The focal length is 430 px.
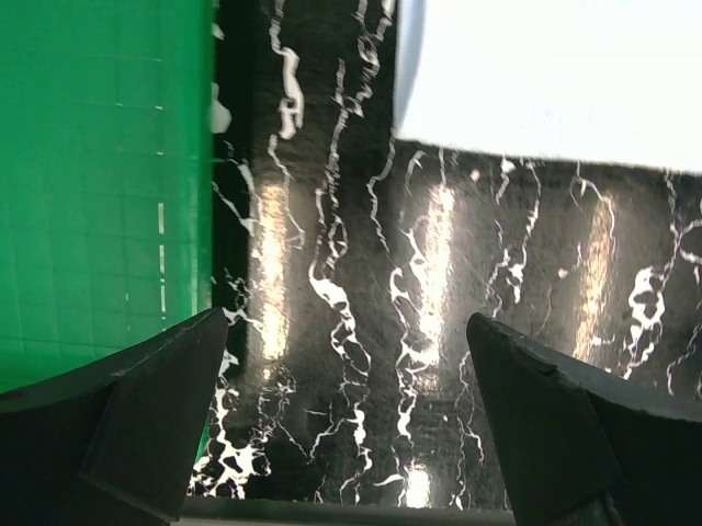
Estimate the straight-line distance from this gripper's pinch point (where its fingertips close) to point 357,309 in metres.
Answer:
0.147

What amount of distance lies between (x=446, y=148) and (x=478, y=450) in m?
0.223

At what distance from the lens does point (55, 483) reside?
2.59 inches

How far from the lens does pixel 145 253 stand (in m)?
0.288

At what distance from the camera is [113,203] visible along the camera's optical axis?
28.0 centimetres

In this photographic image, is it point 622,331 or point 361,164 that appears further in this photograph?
point 622,331

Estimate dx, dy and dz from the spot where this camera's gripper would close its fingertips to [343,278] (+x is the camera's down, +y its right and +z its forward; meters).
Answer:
(-0.011, -0.004, 0.142)

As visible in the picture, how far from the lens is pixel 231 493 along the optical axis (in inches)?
13.19

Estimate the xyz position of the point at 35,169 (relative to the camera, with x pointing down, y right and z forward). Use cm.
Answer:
(-6.4, -20.7, 27.6)

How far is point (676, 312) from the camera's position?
292 millimetres

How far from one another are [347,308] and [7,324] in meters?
0.242

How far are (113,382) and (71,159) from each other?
0.254 metres

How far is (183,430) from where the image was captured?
0.370ft

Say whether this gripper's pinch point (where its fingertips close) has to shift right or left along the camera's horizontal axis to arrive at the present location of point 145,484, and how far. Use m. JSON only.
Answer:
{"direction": "left", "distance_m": 0.043}

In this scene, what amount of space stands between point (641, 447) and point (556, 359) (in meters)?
0.038

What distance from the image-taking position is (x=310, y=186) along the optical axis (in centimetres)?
27.6

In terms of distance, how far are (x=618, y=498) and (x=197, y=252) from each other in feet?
0.865

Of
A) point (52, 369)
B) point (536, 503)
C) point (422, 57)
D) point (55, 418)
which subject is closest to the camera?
point (55, 418)

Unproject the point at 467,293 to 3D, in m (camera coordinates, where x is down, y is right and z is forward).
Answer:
(0.018, 0.079, 0.292)

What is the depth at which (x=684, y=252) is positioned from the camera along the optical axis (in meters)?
0.282

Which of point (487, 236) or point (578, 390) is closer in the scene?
point (578, 390)

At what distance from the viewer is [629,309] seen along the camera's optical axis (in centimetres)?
29.2

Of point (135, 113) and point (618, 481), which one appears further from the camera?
point (135, 113)

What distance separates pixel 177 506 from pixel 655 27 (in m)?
0.331

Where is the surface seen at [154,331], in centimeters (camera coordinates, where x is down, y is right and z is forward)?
(4.6, -14.0, 30.1)

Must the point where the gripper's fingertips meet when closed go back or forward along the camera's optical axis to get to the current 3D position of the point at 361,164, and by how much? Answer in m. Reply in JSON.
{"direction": "forward", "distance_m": 0.123}

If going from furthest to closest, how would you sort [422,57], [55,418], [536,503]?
[422,57], [536,503], [55,418]
